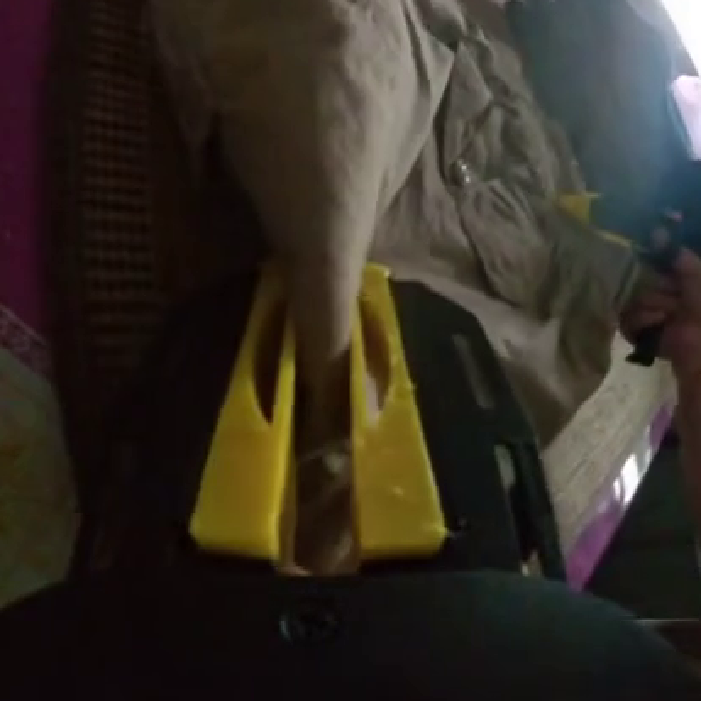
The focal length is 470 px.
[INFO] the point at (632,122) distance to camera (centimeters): 54
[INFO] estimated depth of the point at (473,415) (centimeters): 8
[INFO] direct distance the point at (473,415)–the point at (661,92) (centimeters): 68
